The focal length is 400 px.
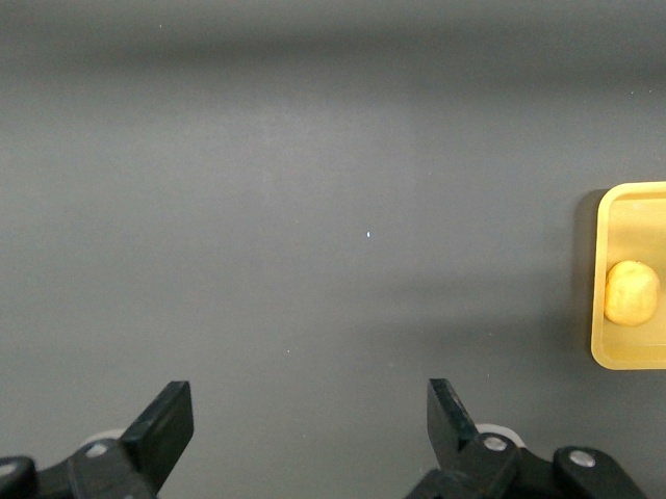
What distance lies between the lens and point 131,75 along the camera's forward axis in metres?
0.580

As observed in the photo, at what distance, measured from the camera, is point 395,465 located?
0.647m

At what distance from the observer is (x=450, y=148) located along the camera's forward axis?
568 mm

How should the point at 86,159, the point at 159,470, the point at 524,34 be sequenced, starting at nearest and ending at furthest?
the point at 159,470 < the point at 524,34 < the point at 86,159

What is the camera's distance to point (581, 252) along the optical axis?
578mm

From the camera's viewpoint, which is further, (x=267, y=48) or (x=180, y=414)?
(x=267, y=48)

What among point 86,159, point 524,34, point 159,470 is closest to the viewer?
point 159,470

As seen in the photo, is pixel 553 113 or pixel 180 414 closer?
pixel 180 414

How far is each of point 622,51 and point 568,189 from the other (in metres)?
0.191

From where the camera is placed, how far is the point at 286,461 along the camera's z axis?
25.92 inches

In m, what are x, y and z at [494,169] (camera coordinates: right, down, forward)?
(0.224, -0.119, 0.569)

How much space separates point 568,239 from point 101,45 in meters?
0.730

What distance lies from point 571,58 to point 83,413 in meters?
0.921

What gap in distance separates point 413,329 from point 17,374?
0.657m

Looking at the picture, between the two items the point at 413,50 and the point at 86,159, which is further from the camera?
the point at 86,159

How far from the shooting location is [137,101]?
585 mm

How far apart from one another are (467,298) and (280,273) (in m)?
0.283

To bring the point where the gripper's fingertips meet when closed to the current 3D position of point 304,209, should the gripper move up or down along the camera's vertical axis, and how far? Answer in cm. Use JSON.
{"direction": "up", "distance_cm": 12.8}

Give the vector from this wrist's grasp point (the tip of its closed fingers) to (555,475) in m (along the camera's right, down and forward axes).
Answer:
(0.063, -0.008, -0.067)

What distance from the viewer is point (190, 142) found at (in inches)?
23.22

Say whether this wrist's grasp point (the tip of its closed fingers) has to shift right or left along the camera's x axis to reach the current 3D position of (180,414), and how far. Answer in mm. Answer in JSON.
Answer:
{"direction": "left", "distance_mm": 44}

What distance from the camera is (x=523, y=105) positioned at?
1.815 ft

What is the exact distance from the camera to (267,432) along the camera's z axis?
653mm

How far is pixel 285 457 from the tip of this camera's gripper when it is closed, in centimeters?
56.8

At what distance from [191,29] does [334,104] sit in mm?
228

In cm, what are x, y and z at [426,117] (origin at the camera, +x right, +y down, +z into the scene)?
(12.6, -19.1, 56.4)

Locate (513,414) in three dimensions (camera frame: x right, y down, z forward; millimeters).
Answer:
(275, 249, 622)
